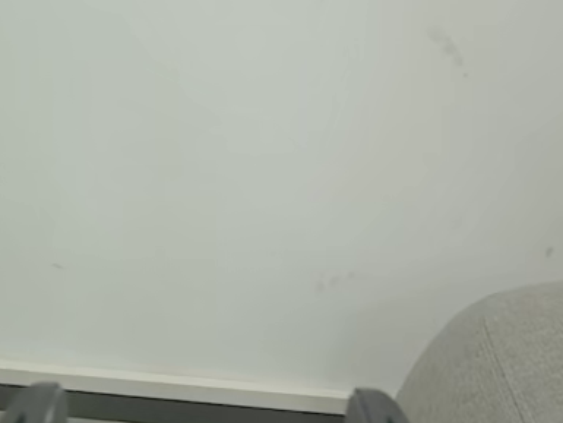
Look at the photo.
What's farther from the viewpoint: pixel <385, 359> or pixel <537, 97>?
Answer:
pixel <385, 359>
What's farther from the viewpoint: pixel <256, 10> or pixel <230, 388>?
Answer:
pixel <230, 388>
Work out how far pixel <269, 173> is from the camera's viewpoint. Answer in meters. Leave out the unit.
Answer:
0.678
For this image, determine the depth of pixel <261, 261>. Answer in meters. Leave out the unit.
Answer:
0.710
